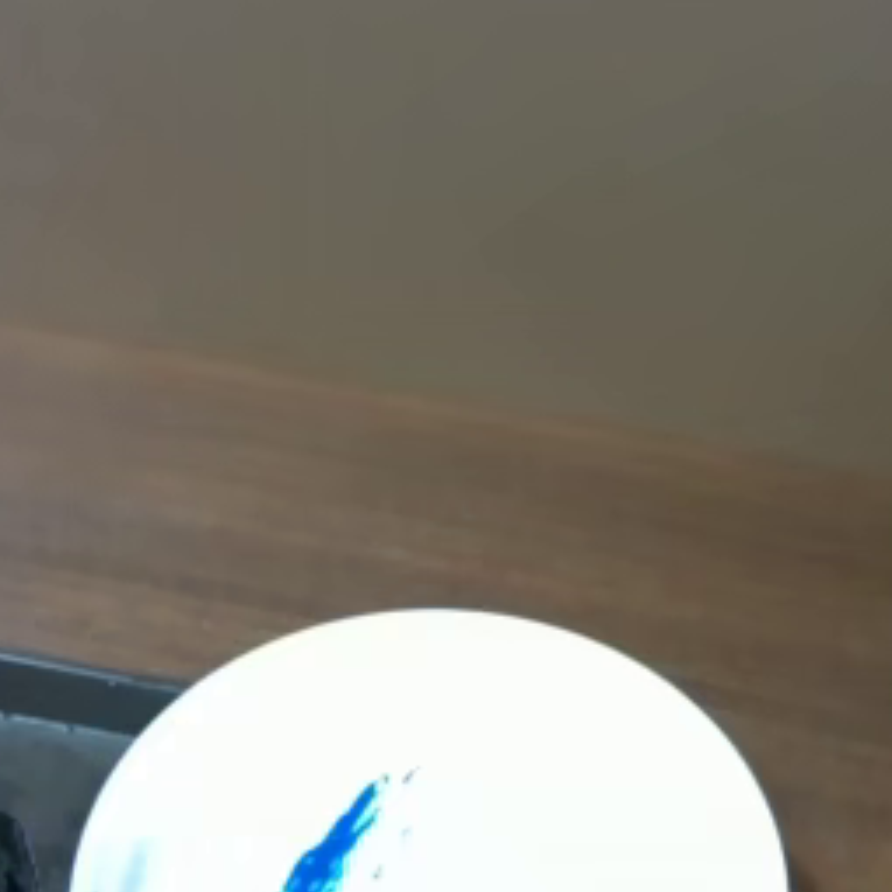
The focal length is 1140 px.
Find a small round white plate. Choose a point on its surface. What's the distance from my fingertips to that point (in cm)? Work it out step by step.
Where the fingertips would meet: at (581, 871), depth ≈ 9.5 cm
Small round white plate: at (435, 879), depth ≈ 31.2 cm
Ahead = object depth - fingertip depth = 31.2 - 9.5 = 21.7 cm
Right of the fingertips ≈ -4.1 cm
Down from the fingertips ≈ 8.2 cm
Straight-line distance = √(ahead² + right² + down²) = √(21.7² + (-4.1)² + 8.2²) = 23.6 cm
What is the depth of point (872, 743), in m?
0.41
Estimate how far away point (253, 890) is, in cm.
30.0
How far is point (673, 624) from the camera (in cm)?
46.6
